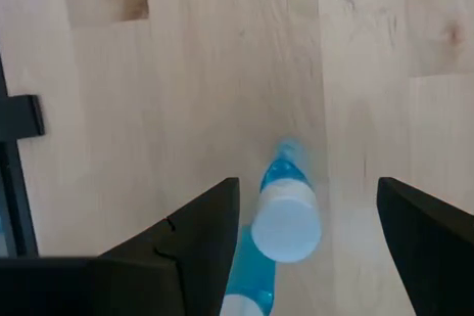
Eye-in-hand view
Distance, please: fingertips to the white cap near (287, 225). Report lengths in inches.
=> 0.6 in
